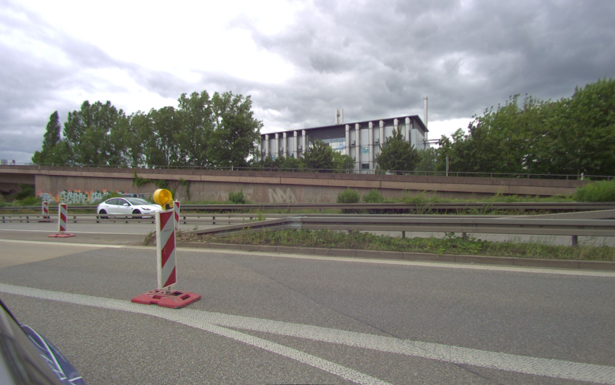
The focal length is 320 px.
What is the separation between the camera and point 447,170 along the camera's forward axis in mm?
42970

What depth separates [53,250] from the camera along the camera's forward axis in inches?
414

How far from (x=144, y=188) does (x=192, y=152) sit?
1937cm

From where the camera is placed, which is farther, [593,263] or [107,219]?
[107,219]

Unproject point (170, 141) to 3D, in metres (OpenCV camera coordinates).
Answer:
(-25.23, -9.21, 60.89)

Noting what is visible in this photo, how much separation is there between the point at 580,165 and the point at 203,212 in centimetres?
3779

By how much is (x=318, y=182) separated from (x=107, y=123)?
60261 millimetres

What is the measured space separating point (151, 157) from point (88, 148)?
63.3 feet

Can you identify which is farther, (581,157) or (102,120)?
(102,120)

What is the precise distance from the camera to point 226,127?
4730 cm

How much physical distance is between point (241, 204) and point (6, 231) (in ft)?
43.4

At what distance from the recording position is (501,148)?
41.6 m

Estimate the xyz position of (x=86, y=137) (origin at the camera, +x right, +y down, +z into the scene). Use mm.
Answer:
(-43448, -10581, 64186)

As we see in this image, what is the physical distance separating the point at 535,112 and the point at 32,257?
4668 cm

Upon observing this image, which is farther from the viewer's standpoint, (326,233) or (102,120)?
(102,120)

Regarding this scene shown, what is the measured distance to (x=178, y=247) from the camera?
29.7 ft

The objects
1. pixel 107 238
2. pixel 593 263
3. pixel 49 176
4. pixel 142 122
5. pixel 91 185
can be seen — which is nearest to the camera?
pixel 593 263

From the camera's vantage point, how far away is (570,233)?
619 cm

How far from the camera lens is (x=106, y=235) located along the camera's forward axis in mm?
14919

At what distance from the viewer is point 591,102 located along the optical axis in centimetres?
3771

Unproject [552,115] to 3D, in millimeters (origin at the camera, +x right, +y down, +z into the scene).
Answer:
(31842, -9407, 40817)

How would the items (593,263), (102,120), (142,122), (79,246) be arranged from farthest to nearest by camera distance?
(102,120), (142,122), (79,246), (593,263)

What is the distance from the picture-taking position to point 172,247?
29.9ft
